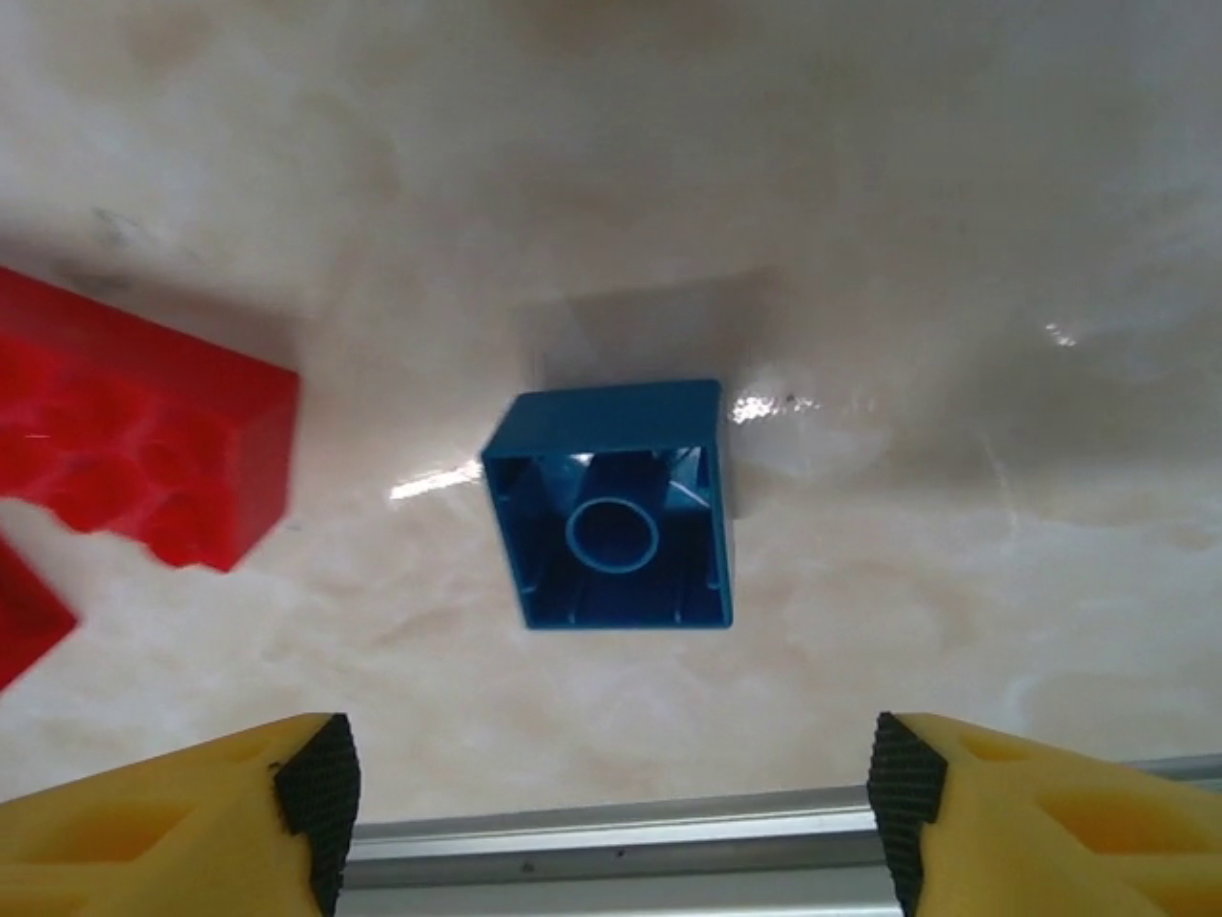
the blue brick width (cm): 3.1
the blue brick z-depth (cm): 10.6
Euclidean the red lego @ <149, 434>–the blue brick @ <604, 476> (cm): 6.9
